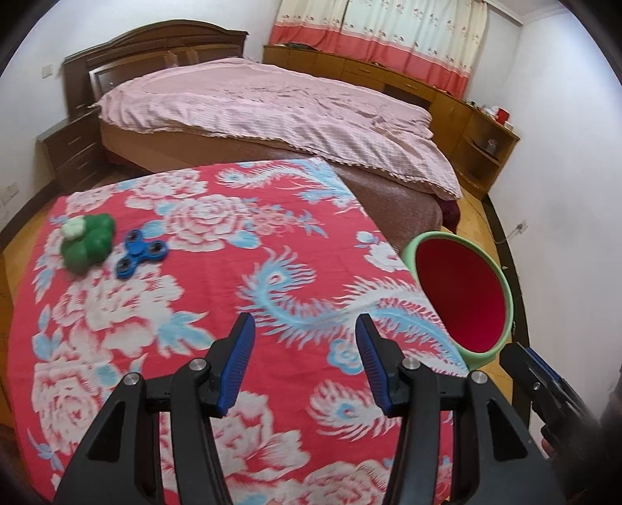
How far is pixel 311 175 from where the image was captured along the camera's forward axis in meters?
0.403

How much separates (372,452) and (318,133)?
78.7 cm

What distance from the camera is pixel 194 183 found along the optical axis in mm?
336

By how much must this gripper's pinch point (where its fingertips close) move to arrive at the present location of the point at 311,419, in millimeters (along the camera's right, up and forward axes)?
(3, -99, 34)

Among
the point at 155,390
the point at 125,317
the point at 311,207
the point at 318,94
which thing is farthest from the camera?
the point at 318,94

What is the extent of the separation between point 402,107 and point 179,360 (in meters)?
1.884

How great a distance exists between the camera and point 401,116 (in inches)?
44.70

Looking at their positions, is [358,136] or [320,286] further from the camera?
[358,136]

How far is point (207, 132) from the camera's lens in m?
0.725

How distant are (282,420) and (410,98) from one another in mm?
3073

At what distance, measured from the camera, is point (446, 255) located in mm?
416

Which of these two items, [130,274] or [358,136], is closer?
[130,274]

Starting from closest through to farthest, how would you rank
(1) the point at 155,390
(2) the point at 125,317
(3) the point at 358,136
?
(1) the point at 155,390 < (2) the point at 125,317 < (3) the point at 358,136

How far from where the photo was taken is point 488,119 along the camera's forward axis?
154.5 cm

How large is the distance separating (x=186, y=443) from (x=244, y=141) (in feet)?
2.678

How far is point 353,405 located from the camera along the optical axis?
0.177 metres

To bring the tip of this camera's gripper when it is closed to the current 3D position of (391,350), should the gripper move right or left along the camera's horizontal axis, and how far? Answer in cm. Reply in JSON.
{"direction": "right", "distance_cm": 3.4}

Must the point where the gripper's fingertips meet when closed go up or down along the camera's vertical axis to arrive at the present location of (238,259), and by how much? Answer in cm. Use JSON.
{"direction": "up", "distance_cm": 3.2}

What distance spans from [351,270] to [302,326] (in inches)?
3.69

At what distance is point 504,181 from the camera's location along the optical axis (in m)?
1.520

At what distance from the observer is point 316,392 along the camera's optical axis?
0.595ft

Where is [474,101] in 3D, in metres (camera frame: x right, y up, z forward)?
(2.094, 1.968, 1.966)

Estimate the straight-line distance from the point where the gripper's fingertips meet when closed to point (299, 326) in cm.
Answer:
9.5

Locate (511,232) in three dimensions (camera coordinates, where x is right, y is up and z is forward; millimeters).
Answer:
(1487, 179, 1268)

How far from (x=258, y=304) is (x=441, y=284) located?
1.340ft

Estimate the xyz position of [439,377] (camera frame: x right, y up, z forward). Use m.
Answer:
(0.049, -0.045, 0.072)

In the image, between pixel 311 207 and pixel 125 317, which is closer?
pixel 125 317
